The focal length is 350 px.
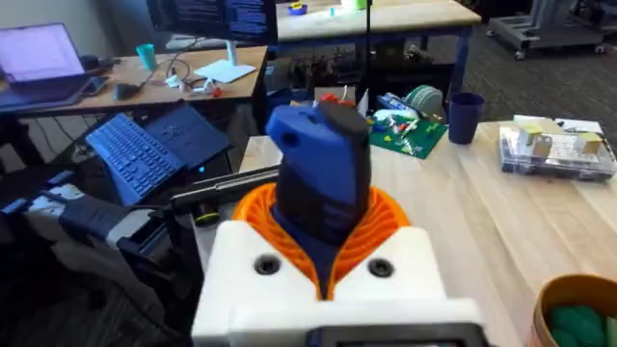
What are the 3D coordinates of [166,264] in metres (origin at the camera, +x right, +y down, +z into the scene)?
(-0.151, 0.100, 0.363)

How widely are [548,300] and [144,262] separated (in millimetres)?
465

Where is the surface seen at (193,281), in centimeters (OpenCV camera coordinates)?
(-12.8, 12.2, 37.6)

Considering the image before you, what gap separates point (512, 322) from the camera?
477 mm

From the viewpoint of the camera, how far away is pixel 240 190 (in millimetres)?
281

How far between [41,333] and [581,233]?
1934mm

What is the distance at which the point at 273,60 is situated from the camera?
9.305 feet

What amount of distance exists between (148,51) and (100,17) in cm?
193.1

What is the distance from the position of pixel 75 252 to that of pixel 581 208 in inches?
32.29

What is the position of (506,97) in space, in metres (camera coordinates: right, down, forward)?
(1.534, -0.557, 2.794)

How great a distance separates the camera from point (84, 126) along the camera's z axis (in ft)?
9.104

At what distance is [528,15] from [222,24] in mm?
3650

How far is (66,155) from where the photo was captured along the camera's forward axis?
256.4cm

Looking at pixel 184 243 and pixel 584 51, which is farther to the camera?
pixel 584 51

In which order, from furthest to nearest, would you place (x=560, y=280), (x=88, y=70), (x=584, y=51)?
1. (x=584, y=51)
2. (x=88, y=70)
3. (x=560, y=280)

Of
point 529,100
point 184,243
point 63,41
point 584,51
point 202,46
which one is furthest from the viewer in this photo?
point 584,51

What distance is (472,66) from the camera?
131.15 inches

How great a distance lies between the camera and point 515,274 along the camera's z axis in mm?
536

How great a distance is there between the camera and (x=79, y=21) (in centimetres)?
284.1

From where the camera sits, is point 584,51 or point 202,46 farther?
point 584,51

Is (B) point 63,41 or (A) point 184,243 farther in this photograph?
(B) point 63,41

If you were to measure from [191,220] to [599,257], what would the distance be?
2.004 ft

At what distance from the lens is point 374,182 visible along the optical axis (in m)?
0.740
